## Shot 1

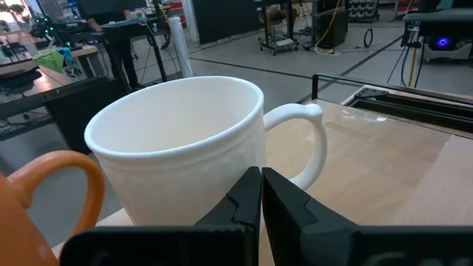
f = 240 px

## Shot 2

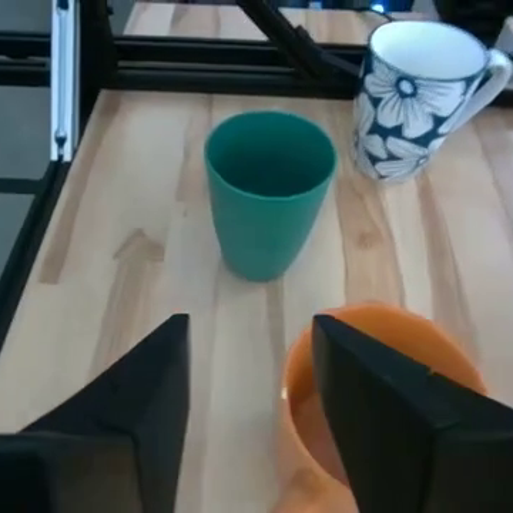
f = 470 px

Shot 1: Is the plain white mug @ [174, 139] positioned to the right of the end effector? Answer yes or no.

No

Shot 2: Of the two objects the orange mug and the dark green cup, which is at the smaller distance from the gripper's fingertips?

orange mug

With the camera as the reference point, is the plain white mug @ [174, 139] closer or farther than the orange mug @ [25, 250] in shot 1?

farther

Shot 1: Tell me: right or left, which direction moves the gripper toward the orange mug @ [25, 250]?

left

